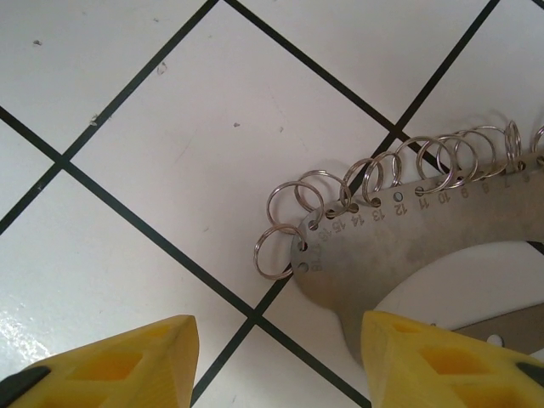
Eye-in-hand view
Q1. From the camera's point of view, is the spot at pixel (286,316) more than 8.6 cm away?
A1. yes

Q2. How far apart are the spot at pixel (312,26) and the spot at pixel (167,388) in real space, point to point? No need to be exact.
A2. 15 cm

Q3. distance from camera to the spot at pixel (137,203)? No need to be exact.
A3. 14 cm

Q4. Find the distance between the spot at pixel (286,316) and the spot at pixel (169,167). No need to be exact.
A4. 8 cm

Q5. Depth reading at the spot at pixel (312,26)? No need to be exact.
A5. 15 cm

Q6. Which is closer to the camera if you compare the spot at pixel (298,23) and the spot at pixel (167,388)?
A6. the spot at pixel (167,388)

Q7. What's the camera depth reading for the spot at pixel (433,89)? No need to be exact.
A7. 15 cm

